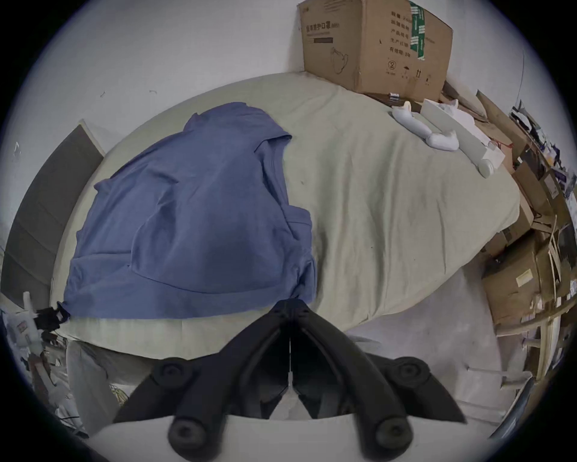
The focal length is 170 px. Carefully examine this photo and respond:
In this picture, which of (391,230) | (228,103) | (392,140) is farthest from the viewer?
(228,103)

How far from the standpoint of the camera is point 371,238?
0.178 meters

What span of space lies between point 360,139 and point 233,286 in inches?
12.80

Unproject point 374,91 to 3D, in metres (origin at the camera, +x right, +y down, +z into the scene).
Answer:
(0.330, -0.538, 0.454)

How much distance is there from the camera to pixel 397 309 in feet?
0.514

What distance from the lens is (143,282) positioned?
16.4 centimetres

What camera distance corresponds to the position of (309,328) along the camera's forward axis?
0.237ft

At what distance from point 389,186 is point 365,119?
239 mm

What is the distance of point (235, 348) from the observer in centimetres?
5.8

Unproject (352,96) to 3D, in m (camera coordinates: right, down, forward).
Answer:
(0.212, -0.442, 0.421)

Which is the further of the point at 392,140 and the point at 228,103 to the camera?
the point at 228,103

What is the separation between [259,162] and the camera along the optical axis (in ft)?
0.816

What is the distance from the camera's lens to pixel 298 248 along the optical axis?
0.179 meters

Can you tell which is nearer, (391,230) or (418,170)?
(391,230)

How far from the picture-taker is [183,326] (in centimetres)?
14.7

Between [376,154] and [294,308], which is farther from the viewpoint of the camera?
[376,154]

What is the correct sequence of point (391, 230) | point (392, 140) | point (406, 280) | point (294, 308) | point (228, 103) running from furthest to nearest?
point (228, 103) > point (392, 140) > point (391, 230) > point (406, 280) > point (294, 308)

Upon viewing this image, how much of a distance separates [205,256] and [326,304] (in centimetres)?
14.2

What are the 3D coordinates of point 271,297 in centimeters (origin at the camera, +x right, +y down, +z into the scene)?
(-1.6, 6.4, 15.8)

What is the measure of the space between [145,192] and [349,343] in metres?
0.374

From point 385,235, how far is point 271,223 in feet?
0.440

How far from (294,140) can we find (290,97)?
28.7 cm

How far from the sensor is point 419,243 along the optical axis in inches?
6.62
